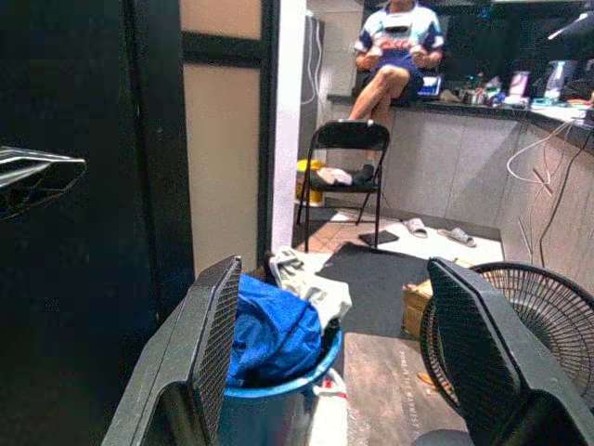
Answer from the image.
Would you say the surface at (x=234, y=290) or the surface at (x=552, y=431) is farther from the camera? The surface at (x=234, y=290)
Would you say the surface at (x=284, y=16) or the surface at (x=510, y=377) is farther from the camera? The surface at (x=284, y=16)
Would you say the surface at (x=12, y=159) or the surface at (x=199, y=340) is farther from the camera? The surface at (x=12, y=159)
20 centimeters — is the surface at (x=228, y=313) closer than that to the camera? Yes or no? Yes
